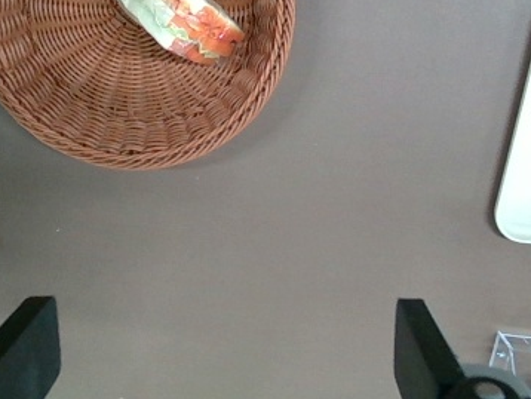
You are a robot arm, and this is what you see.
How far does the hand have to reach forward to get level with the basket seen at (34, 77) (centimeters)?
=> approximately 39.3 cm
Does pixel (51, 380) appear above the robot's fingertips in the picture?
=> no
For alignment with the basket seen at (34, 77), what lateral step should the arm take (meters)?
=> 0.213 m to the left
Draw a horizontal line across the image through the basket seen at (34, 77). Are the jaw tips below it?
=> yes
